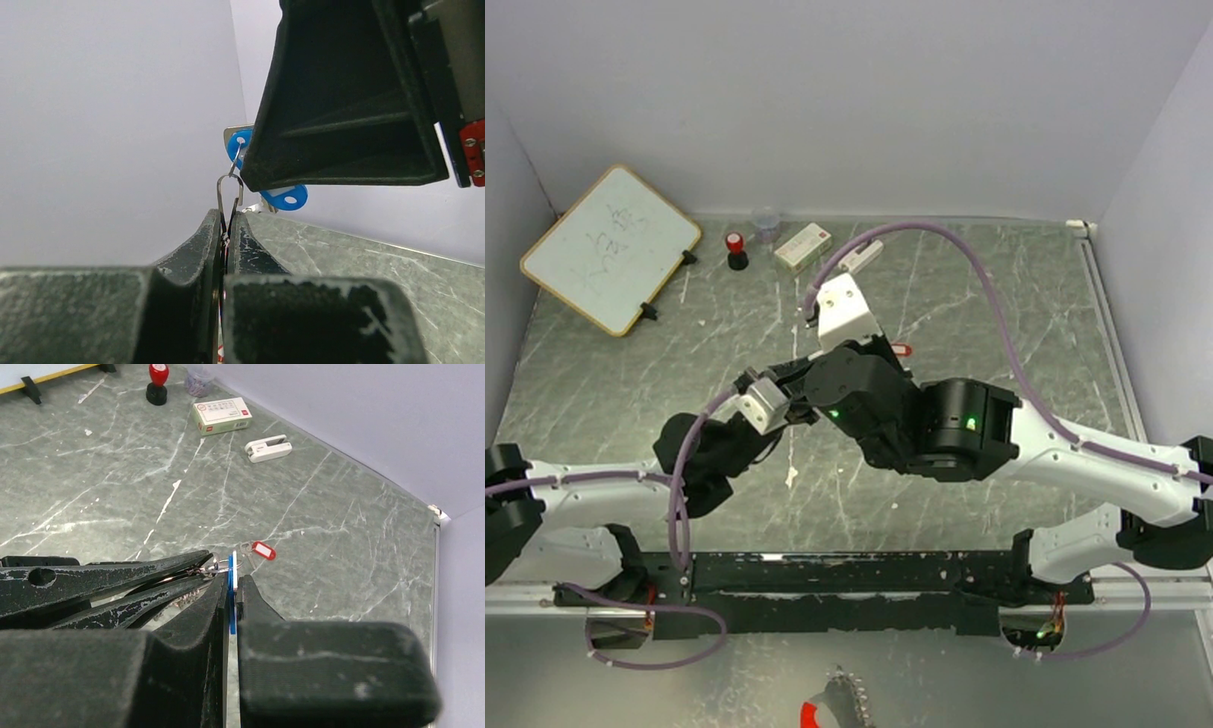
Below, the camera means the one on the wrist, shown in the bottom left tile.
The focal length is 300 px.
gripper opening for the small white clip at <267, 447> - 43 millimetres
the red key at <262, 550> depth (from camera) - 553 millimetres
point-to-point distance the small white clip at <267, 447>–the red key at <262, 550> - 221 millimetres
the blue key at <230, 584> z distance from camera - 128 millimetres
